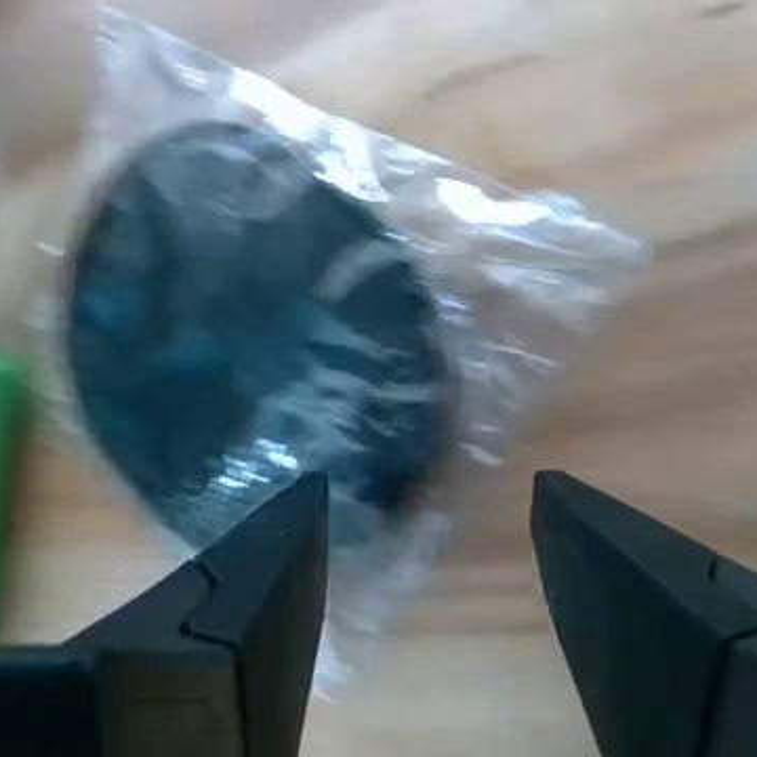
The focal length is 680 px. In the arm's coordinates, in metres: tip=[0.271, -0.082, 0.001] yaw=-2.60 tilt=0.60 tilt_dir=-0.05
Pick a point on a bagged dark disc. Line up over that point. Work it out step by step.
Bagged dark disc: at (259, 371)
Where the gripper would land: (474, 480)
Error right in the picture ≈ -0.040 m
Error up in the picture ≈ 0.018 m
Picture right, in the arm's axes = (cos(yaw), sin(yaw)) = (cos(-2.60), sin(-2.60)) = (-0.857, -0.516)
Picture up, in the arm's axes = (-sin(yaw), cos(yaw)) = (0.516, -0.857)
Move = error right * picture right + error up * picture up = -0.040 * (-0.857, -0.516) + 0.018 * (0.516, -0.857) = (0.044, 0.005) m
New position = tip + move = (0.271, -0.082) + (0.044, 0.005) = (0.315, -0.077) m
Distance to move = sqrt(0.044^2 + 0.005^2) = 0.044 m
Lined up to begin with (within 0.02 m)? 0.044 >= 0.02, so no
